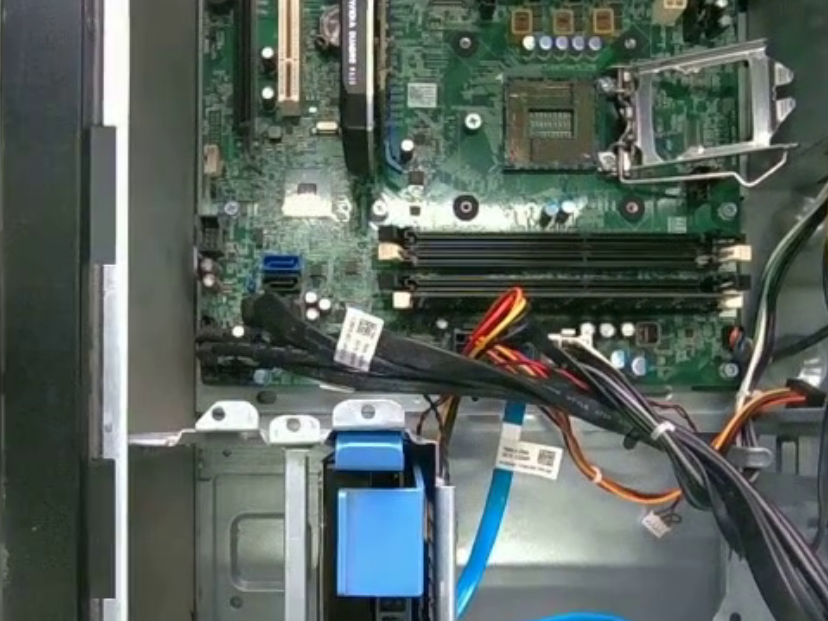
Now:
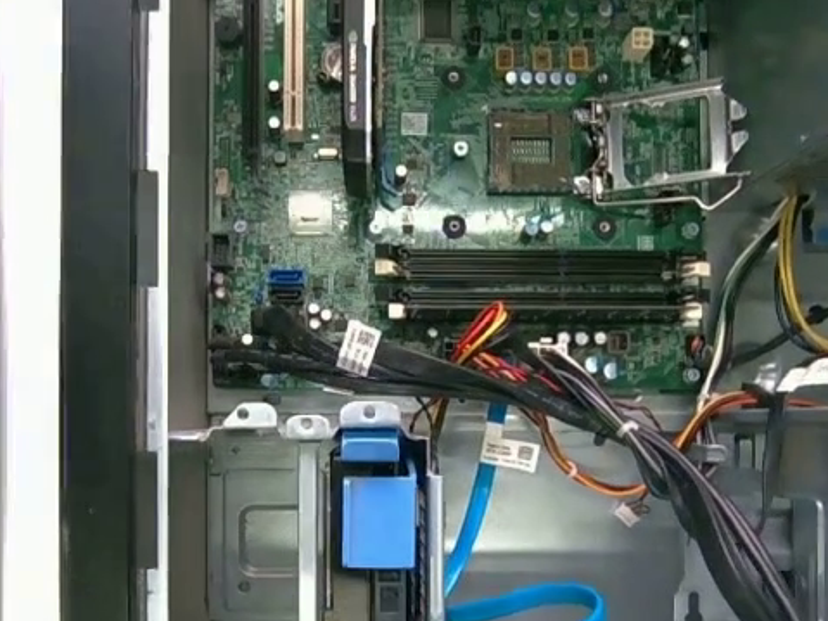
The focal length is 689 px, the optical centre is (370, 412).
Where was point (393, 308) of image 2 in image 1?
[398, 297]
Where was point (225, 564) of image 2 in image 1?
[215, 578]
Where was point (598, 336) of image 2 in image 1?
[626, 327]
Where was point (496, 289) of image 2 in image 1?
[513, 276]
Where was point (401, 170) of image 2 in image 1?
[408, 145]
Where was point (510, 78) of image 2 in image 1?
[528, 44]
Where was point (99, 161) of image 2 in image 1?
[44, 113]
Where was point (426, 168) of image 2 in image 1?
[434, 144]
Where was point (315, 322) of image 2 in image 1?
[312, 313]
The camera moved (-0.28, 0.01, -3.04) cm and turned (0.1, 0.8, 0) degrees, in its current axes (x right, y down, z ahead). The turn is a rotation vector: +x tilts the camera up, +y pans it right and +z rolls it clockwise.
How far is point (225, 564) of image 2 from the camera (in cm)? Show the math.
In image 1: (215, 578)
Lens distortion: small
Without the rotation = (215, 578) rotated by (-0.1, -0.8, 0) degrees = (205, 580)
Parallax in x = 205 - 225 = -20 px
Pixels from centre = 205 - 370 = -165 px
Depth = (focal length * move right - pixels from centre * move ahead) / parallax = (689 * (-0.28) - (-165) * (-3.04)) / (-20) = (-192.92 - 501.6) / (-20) = -694.52 / (-20) = 34.7 cm
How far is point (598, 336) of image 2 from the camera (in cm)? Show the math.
In image 1: (626, 327)
Lens distortion: small
Without the rotation = (626, 327) rotated by (-0.1, -0.8, 0) degrees = (615, 329)
Parallax in x = 615 - 598 = 17 px
Pixels from centre = 615 - 370 = 245 px
Depth = (focal length * move right - pixels from centre * move ahead) / parallax = (689 * (-0.28) - 245 * (-3.04)) / 17 = (-192.92 - (-744.8)) / 17 = 551.88 / 17 = 32.5 cm
